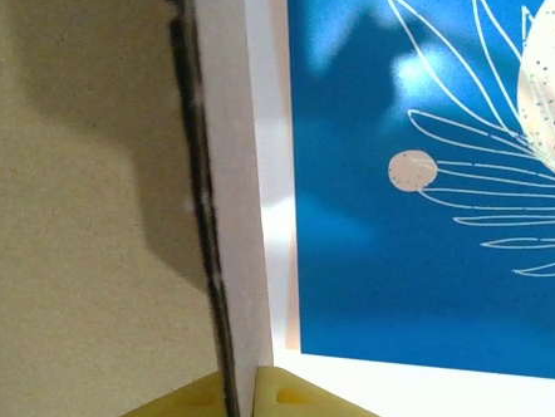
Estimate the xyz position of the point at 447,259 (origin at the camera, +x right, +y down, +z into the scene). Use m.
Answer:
(0.141, 0.042, 0.421)

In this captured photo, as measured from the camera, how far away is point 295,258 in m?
0.444

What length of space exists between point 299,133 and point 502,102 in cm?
13.7

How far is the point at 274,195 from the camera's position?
0.407 m

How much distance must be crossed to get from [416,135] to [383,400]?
0.324 m

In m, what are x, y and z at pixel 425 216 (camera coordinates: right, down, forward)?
(0.116, 0.007, 0.399)

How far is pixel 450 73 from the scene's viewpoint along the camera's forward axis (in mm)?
331

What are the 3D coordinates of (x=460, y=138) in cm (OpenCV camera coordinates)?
(12.8, -4.9, 35.7)

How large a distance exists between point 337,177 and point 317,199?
1.01 inches

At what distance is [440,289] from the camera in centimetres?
44.2

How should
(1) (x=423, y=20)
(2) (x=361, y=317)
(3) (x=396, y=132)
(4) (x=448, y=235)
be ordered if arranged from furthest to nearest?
(2) (x=361, y=317) → (4) (x=448, y=235) → (3) (x=396, y=132) → (1) (x=423, y=20)

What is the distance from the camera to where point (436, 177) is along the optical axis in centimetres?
37.8

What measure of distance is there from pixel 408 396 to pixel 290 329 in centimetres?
15.5

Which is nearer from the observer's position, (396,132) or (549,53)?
(549,53)

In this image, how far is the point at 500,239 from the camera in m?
0.402

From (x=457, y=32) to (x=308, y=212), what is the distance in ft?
0.566

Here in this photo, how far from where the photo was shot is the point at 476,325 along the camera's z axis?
46.1 centimetres

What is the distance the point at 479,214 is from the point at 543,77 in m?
0.110

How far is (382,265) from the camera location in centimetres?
43.5

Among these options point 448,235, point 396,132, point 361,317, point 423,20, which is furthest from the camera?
point 361,317

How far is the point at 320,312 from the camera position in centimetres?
48.0

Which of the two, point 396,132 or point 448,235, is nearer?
point 396,132

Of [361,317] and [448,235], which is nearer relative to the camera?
[448,235]
